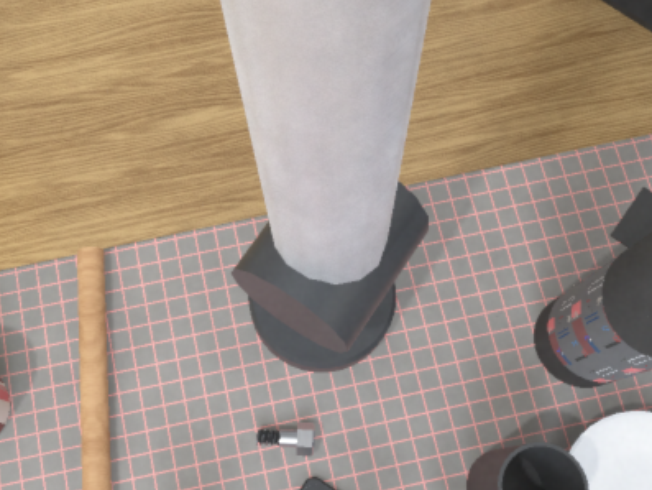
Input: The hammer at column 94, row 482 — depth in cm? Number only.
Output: 61.7
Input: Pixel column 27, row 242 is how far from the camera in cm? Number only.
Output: 162.6
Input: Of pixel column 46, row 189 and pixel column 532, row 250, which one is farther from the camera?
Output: pixel column 46, row 189
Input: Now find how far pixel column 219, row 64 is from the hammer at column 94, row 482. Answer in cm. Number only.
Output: 132.6
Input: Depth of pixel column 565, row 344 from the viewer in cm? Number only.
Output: 63.2
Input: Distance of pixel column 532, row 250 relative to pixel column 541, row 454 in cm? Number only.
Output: 20.1
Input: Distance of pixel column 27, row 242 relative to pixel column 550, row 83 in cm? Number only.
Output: 125.7
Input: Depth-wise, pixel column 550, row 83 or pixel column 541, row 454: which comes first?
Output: pixel column 541, row 454
